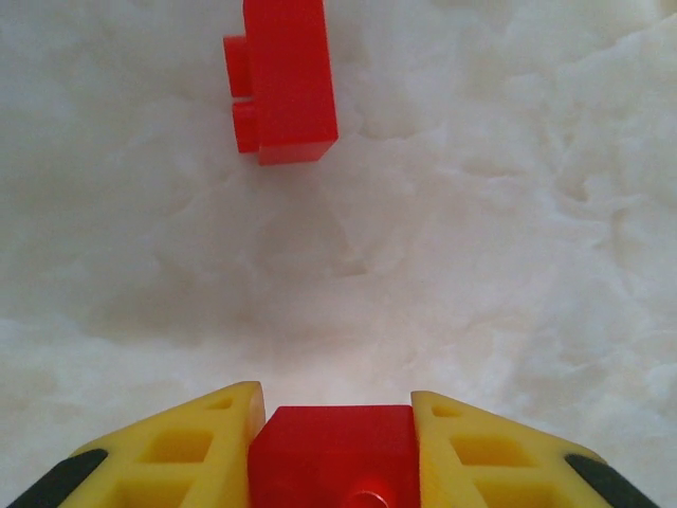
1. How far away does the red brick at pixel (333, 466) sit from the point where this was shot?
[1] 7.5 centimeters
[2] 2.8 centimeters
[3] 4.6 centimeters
[1]
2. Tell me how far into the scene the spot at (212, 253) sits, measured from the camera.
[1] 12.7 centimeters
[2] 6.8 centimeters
[1]
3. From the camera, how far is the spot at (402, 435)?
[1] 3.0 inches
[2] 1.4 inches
[1]
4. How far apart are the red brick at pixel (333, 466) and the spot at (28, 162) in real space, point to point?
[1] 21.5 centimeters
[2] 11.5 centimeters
[2]
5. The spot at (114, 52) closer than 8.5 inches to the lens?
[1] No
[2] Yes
[2]
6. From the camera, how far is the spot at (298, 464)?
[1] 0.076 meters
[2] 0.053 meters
[1]
